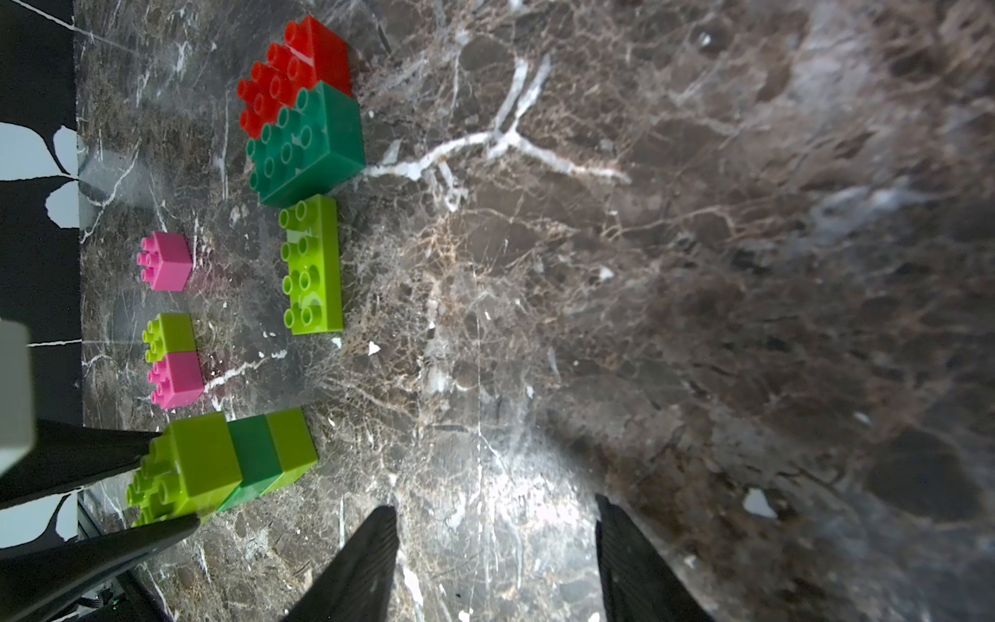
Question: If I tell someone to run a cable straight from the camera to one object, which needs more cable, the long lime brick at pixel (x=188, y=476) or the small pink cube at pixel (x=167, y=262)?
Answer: the small pink cube

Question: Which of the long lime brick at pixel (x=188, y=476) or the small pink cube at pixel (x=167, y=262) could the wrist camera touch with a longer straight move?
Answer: the small pink cube

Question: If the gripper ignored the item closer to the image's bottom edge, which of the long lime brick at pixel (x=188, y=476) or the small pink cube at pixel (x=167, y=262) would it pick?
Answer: the small pink cube

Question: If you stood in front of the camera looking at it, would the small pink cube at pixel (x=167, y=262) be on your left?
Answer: no

